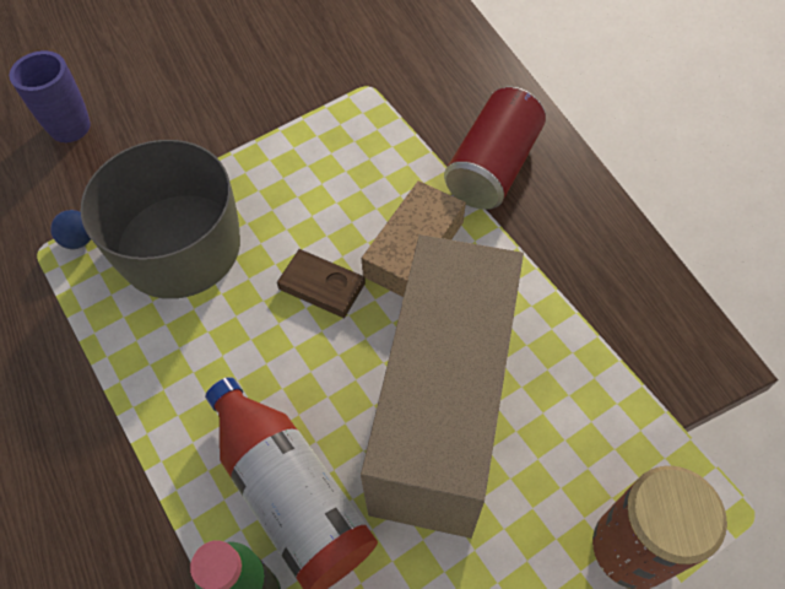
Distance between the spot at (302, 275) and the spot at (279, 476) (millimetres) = 220
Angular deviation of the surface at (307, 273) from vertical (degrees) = 90
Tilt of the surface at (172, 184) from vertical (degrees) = 7
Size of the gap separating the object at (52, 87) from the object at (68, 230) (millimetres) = 116
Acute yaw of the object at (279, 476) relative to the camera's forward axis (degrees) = 35
